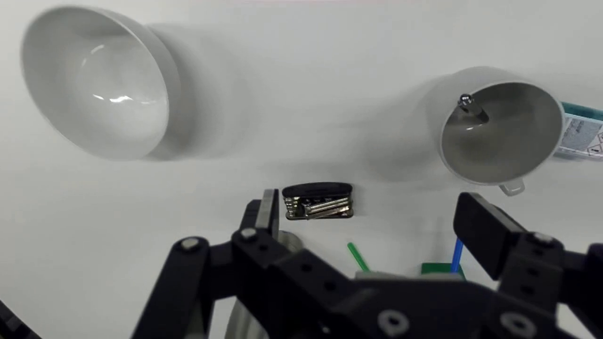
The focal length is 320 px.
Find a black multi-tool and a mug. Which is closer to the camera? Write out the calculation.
Black multi-tool: pixel (318, 201), depth ≈ 40.2 cm
Mug: pixel (509, 141), depth ≈ 30.7 cm
Comparison: 30.7 < 40.2
Closer: mug
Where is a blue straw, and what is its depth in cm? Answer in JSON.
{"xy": [457, 256], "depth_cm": 37.2}
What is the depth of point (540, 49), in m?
0.310
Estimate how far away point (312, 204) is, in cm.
40.2
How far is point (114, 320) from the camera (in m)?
0.647
